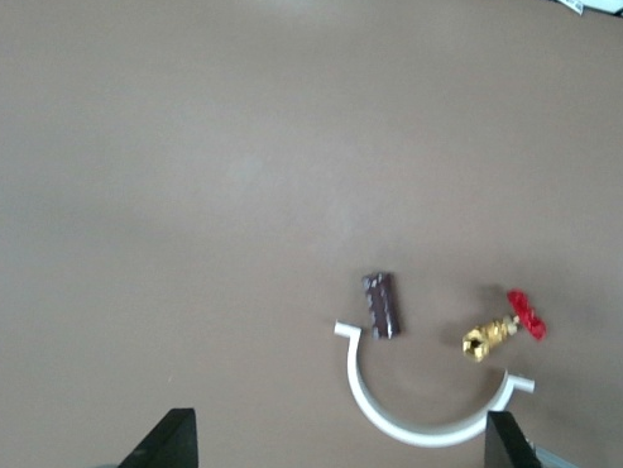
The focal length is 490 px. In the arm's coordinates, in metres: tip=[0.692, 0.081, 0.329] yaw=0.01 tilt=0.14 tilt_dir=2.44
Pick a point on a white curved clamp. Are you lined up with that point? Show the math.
White curved clamp: pixel (456, 433)
Where the gripper would land: (396, 316)
Gap right in the image ~ 0.056 m
Gap up in the image ~ -0.115 m
Image right, in the arm's axes = (cos(yaw), sin(yaw)) = (cos(0.01), sin(0.01)) = (1.000, 0.010)
Image up, in the arm's axes = (-sin(yaw), cos(yaw)) = (-0.010, 1.000)
Move = gap right * image right + gap up * image up = 0.056 * (1.000, 0.010) + (-0.115) * (-0.010, 1.000) = (0.057, -0.114) m
Target = tip + move = (0.692, 0.081) + (0.057, -0.114) = (0.749, -0.033) m
Length of the move = sqrt(0.057**2 + (-0.114)**2) = 0.127 m
Lined up (within 0.02 m)? 0.127 >= 0.02, so no
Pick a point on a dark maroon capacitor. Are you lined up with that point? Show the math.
Dark maroon capacitor: pixel (381, 290)
Where the gripper would land: (396, 316)
Gap right in the image ~ -0.014 m
Gap up in the image ~ 0.025 m
Image right, in the arm's axes = (cos(yaw), sin(yaw)) = (cos(0.01), sin(0.01)) = (1.000, 0.010)
Image up, in the arm's axes = (-sin(yaw), cos(yaw)) = (-0.010, 1.000)
Move = gap right * image right + gap up * image up = -0.014 * (1.000, 0.010) + 0.025 * (-0.010, 1.000) = (-0.014, 0.025) m
Target = tip + move = (0.692, 0.081) + (-0.014, 0.025) = (0.678, 0.106) m
Length of the move = sqrt((-0.014)**2 + 0.025**2) = 0.029 m
Lined up (within 0.02 m)? 0.029 >= 0.02, so no
